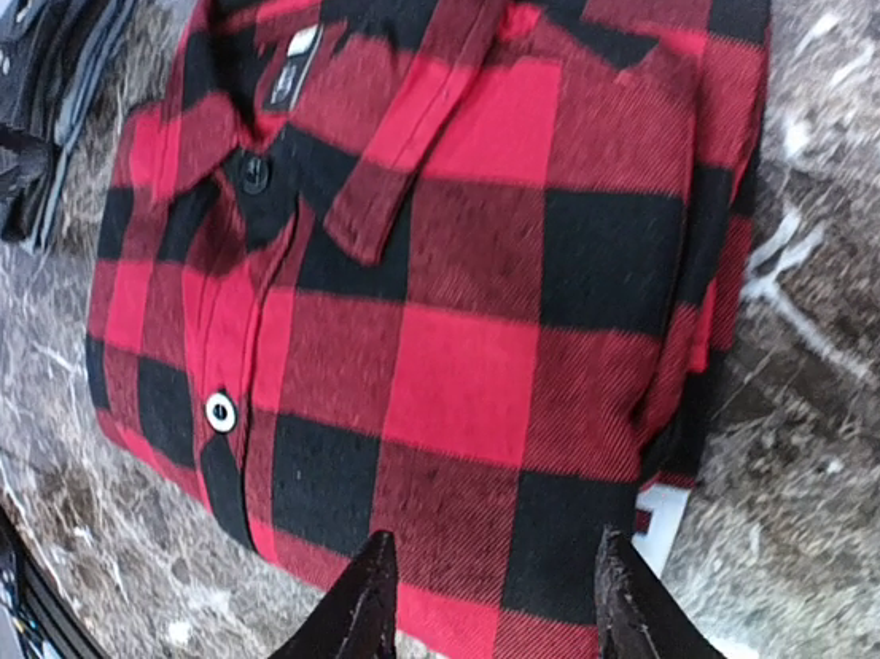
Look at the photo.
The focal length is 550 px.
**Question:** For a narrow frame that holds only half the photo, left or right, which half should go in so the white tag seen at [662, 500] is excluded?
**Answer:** left

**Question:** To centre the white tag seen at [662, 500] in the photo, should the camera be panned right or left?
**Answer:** right

